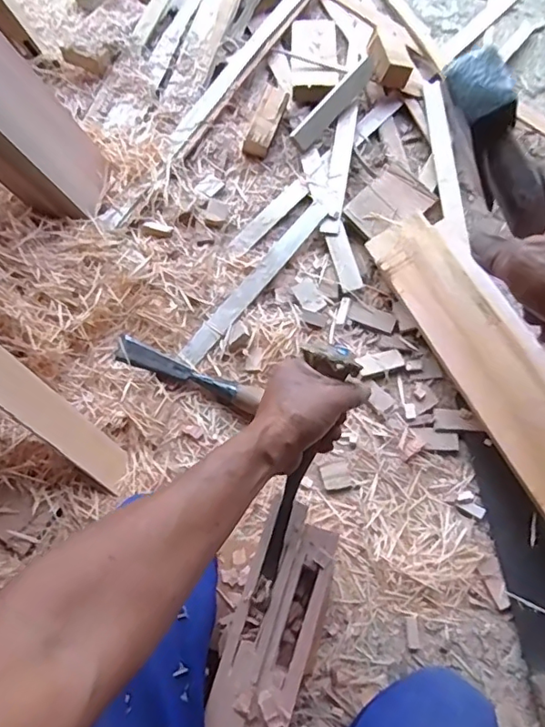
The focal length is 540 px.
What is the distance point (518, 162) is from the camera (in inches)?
13.07

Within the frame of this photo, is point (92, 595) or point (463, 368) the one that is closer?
point (92, 595)

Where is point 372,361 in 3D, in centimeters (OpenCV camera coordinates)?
(14.5, -0.2, 78.5)

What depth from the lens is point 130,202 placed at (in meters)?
0.862

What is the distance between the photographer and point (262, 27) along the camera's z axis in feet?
3.347

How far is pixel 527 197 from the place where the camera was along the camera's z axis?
12.96 inches

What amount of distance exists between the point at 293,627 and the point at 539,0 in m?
1.209

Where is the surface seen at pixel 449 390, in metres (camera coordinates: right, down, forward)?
(0.252, 0.039, 0.774)

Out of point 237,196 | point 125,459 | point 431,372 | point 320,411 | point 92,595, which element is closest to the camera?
point 92,595

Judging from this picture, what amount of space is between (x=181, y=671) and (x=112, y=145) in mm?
800

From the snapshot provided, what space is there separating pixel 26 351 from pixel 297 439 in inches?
17.40

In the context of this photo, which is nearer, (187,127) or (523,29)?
(187,127)

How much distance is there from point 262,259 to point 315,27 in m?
0.499

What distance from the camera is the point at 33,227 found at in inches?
30.76

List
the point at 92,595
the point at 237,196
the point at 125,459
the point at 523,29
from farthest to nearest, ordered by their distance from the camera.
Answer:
the point at 523,29
the point at 237,196
the point at 125,459
the point at 92,595

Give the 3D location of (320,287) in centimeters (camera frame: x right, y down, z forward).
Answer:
(7.3, -11.6, 82.3)

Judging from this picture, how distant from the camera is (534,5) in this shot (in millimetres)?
1062

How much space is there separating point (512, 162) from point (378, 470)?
48.1 cm

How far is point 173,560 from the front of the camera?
1.124ft

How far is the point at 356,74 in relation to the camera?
3.017 ft

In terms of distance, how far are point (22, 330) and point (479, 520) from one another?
25.52 inches

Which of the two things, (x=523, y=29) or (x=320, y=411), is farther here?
(x=523, y=29)

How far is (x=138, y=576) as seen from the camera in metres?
0.322
